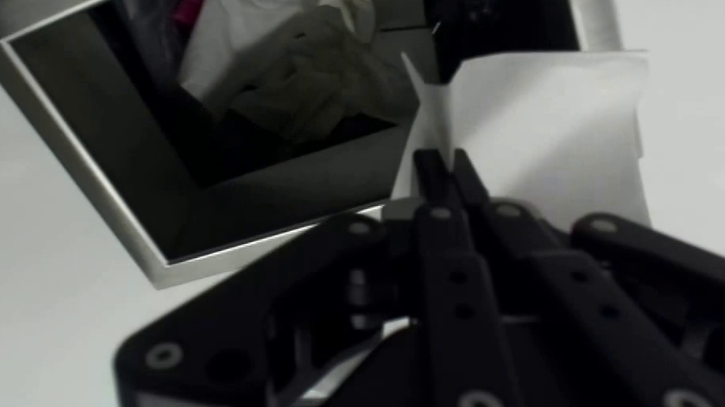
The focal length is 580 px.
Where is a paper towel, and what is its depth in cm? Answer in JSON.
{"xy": [550, 134], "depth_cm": 16.5}
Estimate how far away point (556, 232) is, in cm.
12.6
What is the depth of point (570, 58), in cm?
15.8
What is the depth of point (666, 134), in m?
0.29
